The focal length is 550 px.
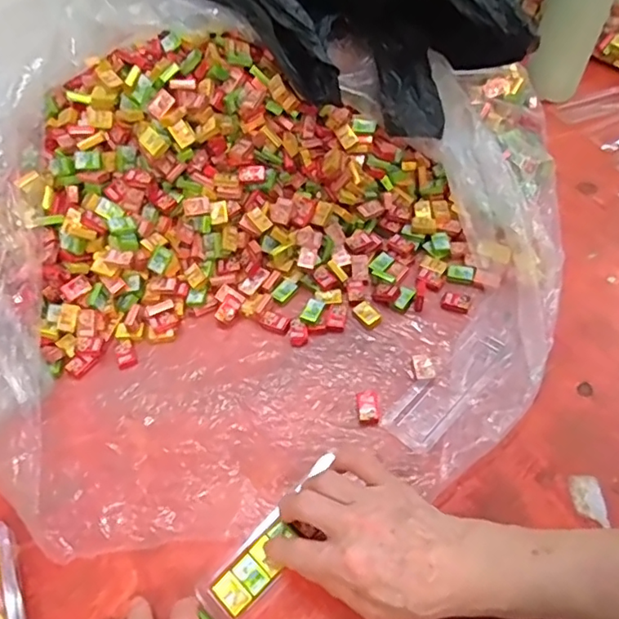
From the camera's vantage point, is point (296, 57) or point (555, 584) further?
point (296, 57)

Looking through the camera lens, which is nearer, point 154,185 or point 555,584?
point 555,584

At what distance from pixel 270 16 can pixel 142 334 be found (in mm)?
317

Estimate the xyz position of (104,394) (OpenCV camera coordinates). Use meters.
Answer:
(-0.183, 0.075, 0.491)

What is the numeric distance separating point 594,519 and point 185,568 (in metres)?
0.30

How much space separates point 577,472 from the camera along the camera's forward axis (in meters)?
0.43

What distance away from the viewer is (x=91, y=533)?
417 millimetres

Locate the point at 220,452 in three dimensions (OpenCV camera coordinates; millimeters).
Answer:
(-73, 117, 451)

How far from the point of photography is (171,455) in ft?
1.49

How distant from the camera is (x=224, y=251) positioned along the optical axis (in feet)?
1.81

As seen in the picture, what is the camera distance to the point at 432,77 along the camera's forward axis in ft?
1.85

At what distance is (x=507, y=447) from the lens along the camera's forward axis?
44.9cm

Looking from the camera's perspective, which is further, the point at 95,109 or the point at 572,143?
the point at 572,143

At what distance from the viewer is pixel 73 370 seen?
0.50m

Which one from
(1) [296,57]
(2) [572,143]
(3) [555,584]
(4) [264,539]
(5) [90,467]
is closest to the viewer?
(3) [555,584]

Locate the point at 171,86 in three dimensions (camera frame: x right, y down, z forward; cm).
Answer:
(-13.4, -21.7, 53.5)

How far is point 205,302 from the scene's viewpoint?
53.9 cm

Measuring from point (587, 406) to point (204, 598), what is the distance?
1.121 feet

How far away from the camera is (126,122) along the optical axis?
0.54 m

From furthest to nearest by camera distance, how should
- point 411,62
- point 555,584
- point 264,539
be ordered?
1. point 411,62
2. point 264,539
3. point 555,584

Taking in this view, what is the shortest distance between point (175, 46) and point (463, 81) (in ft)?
1.09

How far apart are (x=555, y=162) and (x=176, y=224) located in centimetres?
44.4

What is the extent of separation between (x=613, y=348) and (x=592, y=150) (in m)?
0.28
